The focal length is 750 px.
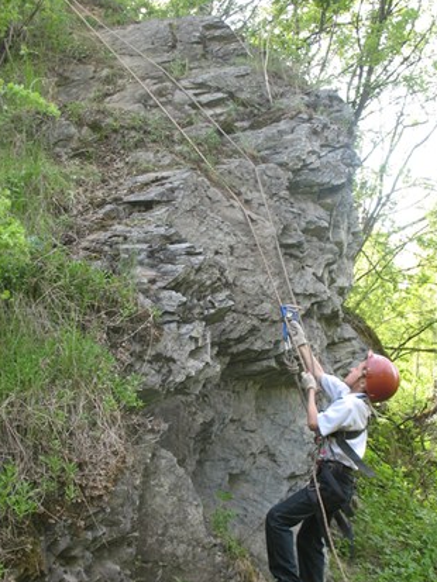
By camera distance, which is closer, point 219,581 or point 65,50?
point 219,581

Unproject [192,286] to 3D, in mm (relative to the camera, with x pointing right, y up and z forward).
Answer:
(-196, 30, 5664)

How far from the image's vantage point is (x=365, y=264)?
14.4m

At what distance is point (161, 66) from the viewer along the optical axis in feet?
27.8

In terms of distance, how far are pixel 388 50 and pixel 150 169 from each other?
203 inches

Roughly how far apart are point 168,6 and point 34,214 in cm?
562

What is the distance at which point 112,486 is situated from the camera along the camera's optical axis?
420 centimetres

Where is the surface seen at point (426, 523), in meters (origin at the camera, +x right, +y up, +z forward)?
(2.56, -2.86, 9.07)

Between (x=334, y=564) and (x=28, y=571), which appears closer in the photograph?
(x=28, y=571)

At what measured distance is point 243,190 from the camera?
7220 mm

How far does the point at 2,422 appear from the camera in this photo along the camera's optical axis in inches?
161

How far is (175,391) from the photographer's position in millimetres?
5206

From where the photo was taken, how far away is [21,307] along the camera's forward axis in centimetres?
490

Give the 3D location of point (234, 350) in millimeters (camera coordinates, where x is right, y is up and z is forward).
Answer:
(132, -482, 6079)

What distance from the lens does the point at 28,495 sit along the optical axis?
3770 millimetres

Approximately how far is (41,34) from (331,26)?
13.9ft

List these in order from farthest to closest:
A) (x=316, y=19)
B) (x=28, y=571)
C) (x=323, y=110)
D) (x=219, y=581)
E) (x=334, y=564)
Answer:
1. (x=316, y=19)
2. (x=323, y=110)
3. (x=334, y=564)
4. (x=219, y=581)
5. (x=28, y=571)

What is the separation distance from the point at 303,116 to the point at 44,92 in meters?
2.78

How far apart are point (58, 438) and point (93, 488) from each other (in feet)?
1.10

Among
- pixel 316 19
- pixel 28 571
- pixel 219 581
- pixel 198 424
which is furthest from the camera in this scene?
pixel 316 19

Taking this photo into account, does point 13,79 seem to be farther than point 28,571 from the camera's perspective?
Yes

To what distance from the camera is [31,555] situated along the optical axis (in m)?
3.67

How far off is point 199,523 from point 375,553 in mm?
4183
